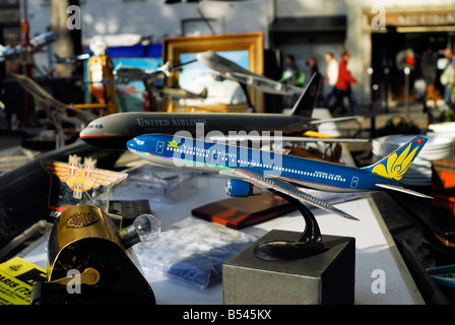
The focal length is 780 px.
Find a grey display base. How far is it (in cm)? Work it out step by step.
Location: (291, 275)
Edges: (222, 281), (354, 269)
Apparent span = √((354 - 222)² + (281 - 269)²) = 133 px
Actual span ≈ 19.2 cm
Distance from the camera = focal length × actual span / apparent span = 780 × 19.2 / 133 = 112.6 cm
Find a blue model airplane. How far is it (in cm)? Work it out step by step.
Location: (277, 169)
Edges: (127, 146), (430, 197)
Apparent span = √((430 - 127)² + (197 - 146)²) = 307 px
Actual span ≈ 48.0 cm
Distance from the camera = focal length × actual span / apparent span = 780 × 48.0 / 307 = 122.0 cm
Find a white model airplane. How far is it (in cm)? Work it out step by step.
Location: (245, 75)
Edges: (196, 56), (300, 93)
Apparent span = √((300 - 196)² + (93 - 56)²) = 110 px
Actual span ≈ 28.5 cm
Distance from the camera = focal length × actual span / apparent span = 780 × 28.5 / 110 = 202.1 cm
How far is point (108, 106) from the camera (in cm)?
201.0
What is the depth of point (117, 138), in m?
1.388
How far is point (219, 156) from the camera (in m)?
1.205
